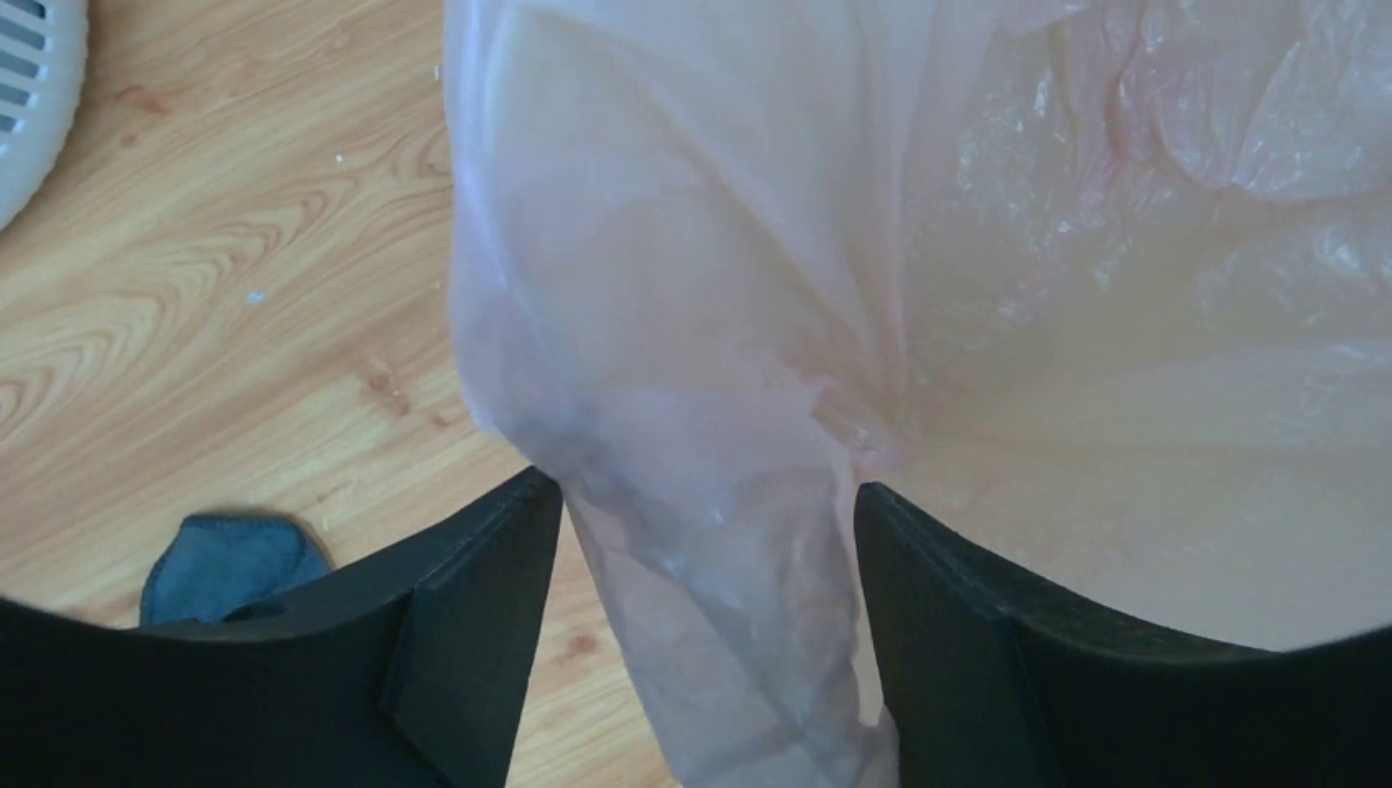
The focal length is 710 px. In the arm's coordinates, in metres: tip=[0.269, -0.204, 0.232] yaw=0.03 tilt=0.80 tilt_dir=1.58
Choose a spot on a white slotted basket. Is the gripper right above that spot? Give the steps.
White slotted basket: pixel (59, 45)
Spot straight below the gripper: (703, 406)
Gap right in the picture ≈ -0.277 m
Gap up in the picture ≈ 0.154 m
Picture right, in the arm's axes = (cos(yaw), sin(yaw)) = (cos(0.03), sin(0.03)) = (1.000, 0.030)
Picture up, in the arm's axes = (-sin(yaw), cos(yaw)) = (-0.030, 1.000)
Move = gap right × picture right + gap up × picture up = -0.277 × (1.000, 0.030) + 0.154 × (-0.030, 1.000) = (-0.282, 0.146) m
Target = tip + move = (0.269, -0.204) + (-0.282, 0.146) = (-0.013, -0.058) m
Length of the move = √((-0.282)² + 0.146²) = 0.318 m
Lined up (within 0.02 m)? 0.318 ≥ 0.02, so no
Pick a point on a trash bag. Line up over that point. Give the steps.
Trash bag: pixel (949, 247)
Spot straight below the gripper: (703, 406)
Gap right in the picture ≈ 0.108 m
Gap up in the picture ≈ 0.077 m
Picture right, in the arm's axes = (cos(yaw), sin(yaw)) = (cos(0.03), sin(0.03)) = (1.000, 0.030)
Picture up, in the arm's axes = (-sin(yaw), cos(yaw)) = (-0.030, 1.000)
Move = gap right × picture right + gap up × picture up = 0.108 × (1.000, 0.030) + 0.077 × (-0.030, 1.000) = (0.106, 0.080) m
Target = tip + move = (0.269, -0.204) + (0.106, 0.080) = (0.375, -0.124) m
Length of the move = √(0.106² + 0.080²) = 0.133 m
Lined up before the move (within 0.02 m)? 0.133 ≥ 0.02, so no
